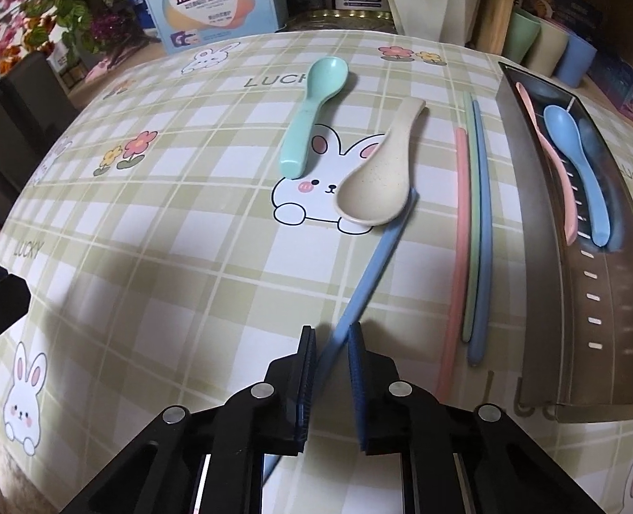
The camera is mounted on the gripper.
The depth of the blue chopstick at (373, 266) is 6 inches.
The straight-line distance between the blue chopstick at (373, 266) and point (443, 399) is 3 inches.
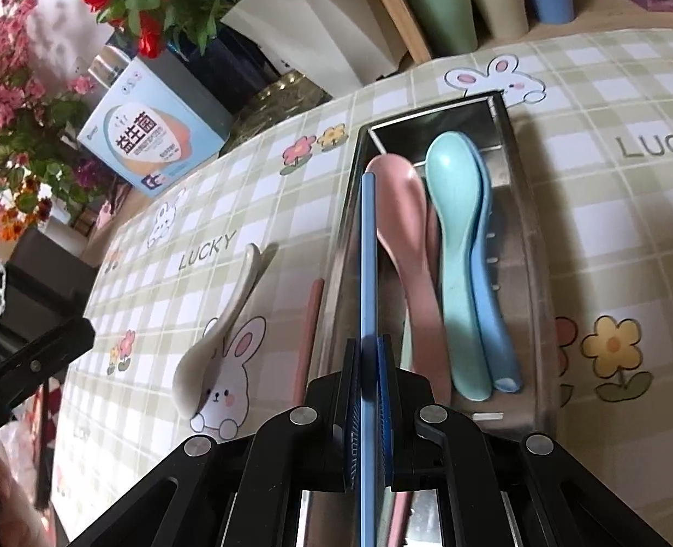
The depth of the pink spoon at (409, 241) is 7 inches.
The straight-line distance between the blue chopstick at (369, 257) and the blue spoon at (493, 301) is 2 inches.
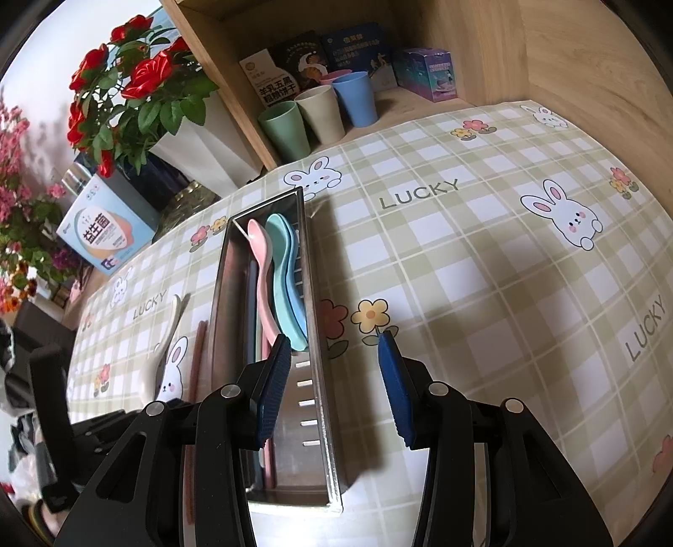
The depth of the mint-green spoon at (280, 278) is 9 inches.
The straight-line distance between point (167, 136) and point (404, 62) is 20 inches.
